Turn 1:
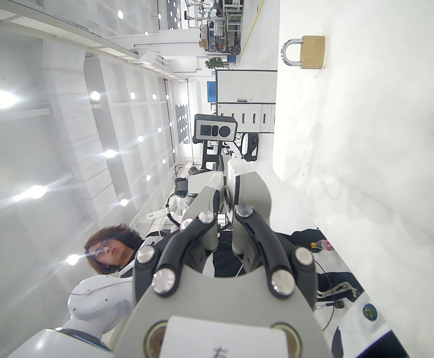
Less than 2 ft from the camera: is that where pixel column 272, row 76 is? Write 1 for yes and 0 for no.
0

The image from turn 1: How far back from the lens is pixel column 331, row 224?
0.8 ft

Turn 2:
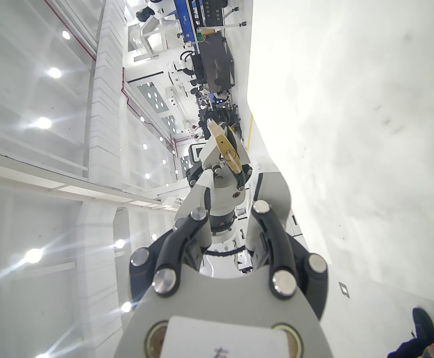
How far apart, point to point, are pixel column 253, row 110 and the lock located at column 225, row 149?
1.7 ft

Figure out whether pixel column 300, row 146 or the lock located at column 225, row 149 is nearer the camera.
the lock located at column 225, row 149

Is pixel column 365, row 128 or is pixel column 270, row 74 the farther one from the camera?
pixel column 270, row 74

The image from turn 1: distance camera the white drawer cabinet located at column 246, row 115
6.1 ft

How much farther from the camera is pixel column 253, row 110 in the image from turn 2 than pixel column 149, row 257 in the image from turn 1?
1.8 ft

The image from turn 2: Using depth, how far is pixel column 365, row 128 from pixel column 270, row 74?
0.9 ft

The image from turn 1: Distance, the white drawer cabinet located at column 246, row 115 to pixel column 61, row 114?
11.8 ft

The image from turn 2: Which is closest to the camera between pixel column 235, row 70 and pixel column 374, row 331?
pixel column 374, row 331

